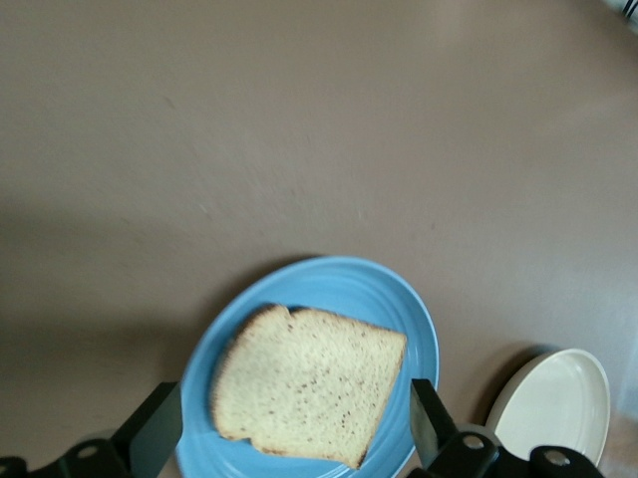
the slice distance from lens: 10.7 inches
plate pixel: 399,300
